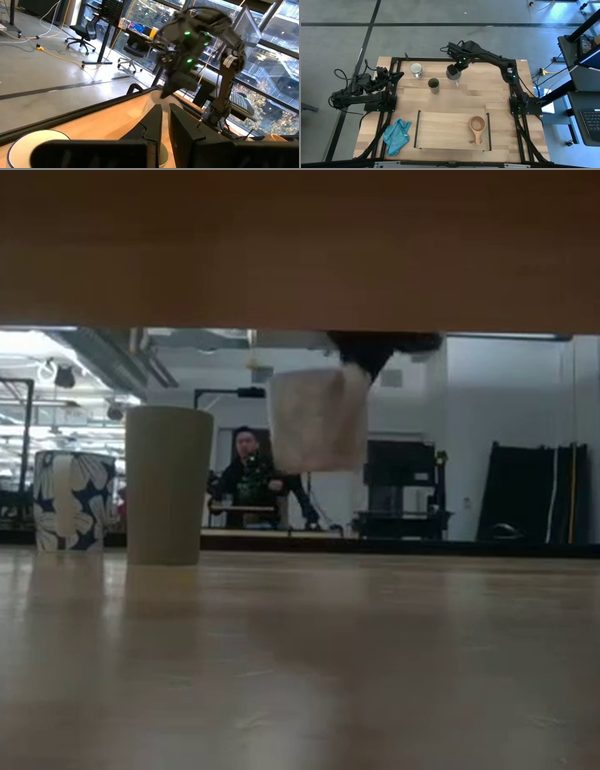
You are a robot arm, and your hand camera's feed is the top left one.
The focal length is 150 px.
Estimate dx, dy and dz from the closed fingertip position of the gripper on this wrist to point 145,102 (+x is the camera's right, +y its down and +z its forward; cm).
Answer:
(-3.8, 6.5, 62.0)

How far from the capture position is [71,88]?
2080mm

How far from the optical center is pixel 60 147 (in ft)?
0.11

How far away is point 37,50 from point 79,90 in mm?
1263

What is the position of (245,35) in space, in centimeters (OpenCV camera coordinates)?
(70.0, -37.4, 111.3)

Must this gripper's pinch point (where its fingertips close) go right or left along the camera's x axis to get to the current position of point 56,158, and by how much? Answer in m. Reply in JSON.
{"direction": "left", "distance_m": 0.032}

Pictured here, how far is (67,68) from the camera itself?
2.48m

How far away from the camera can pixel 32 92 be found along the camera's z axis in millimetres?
1732

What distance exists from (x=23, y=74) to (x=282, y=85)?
4225mm

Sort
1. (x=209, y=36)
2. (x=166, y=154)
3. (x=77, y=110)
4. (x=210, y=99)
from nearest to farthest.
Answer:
1. (x=166, y=154)
2. (x=209, y=36)
3. (x=77, y=110)
4. (x=210, y=99)

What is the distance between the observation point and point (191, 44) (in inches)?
14.80

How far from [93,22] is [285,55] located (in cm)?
369.7

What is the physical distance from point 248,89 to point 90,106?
3.33m

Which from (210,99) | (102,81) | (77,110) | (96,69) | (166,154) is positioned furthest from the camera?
(96,69)

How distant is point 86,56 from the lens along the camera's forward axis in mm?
3185

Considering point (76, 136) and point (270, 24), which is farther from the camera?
point (270, 24)

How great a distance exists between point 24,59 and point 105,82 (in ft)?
3.94

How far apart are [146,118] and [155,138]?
0.02 metres

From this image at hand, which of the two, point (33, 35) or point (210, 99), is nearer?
point (210, 99)

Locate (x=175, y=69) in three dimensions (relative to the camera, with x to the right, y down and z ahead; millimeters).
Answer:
(66, -42, 403)

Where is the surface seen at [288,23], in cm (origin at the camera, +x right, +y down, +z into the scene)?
(238.8, -106.4, 259.1)

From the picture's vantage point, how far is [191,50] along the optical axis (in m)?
0.39

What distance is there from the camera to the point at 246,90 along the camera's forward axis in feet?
10.02

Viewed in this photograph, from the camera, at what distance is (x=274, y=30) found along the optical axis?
269.6 cm

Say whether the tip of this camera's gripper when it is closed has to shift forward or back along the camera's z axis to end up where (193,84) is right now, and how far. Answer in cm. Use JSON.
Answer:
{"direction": "forward", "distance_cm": 25.6}

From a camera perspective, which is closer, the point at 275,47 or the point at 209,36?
the point at 209,36

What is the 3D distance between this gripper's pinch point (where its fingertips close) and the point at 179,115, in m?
0.03
